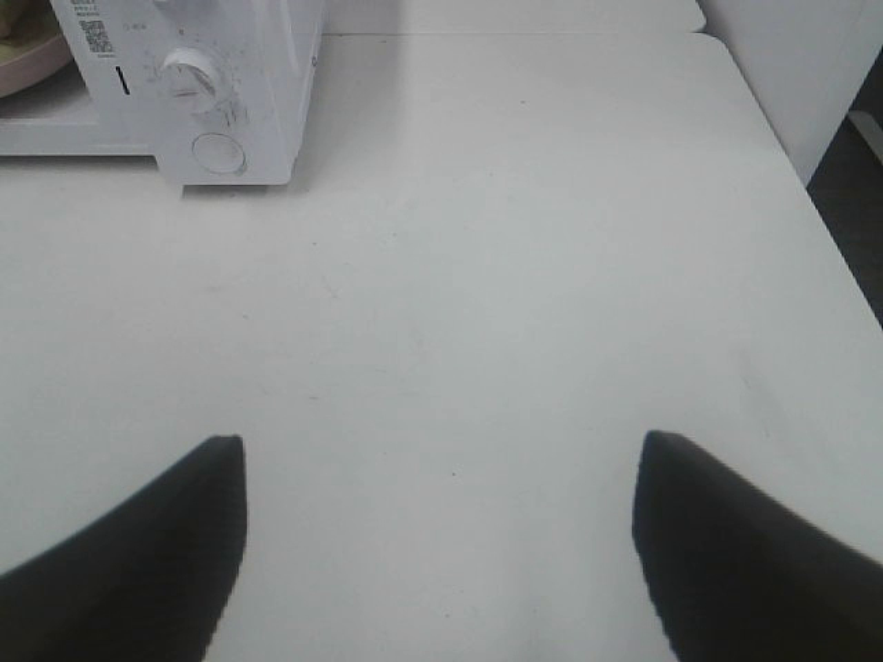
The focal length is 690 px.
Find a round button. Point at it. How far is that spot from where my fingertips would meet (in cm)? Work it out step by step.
Where the fingertips would meet: at (441, 484), depth ≈ 12.0 cm
Round button: at (218, 152), depth ≈ 49.1 cm
Forward = object depth − fingertip depth = 49.1 − 12.0 = 37.1 cm
Right of the fingertips ≈ -15.7 cm
Down from the fingertips ≈ -14.0 cm
Total distance = √(forward² + right² + down²) = √(37.1² + (-15.7)² + (-14.0)²) = 42.6 cm
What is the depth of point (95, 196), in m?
0.531
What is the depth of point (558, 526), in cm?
36.8
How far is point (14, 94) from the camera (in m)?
0.537
